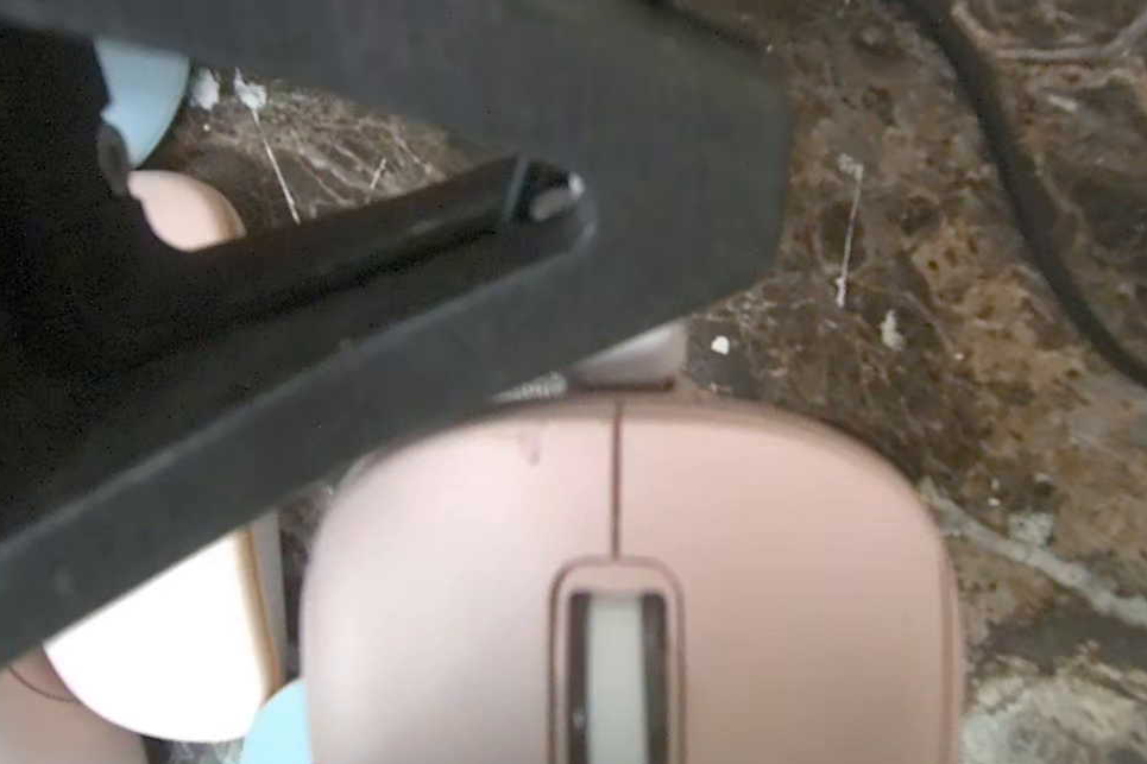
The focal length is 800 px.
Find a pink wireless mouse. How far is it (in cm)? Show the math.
Location: (630, 612)
Edges: (309, 715), (957, 715)
Apparent size = 957 - 309 = 648 px
True size ≈ 5.8 cm
Depth = focal length * true size / apparent size = 800 * 5.8 / 648 = 7.2 cm
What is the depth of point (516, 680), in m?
0.069
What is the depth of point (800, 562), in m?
0.069
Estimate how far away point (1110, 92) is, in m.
0.126
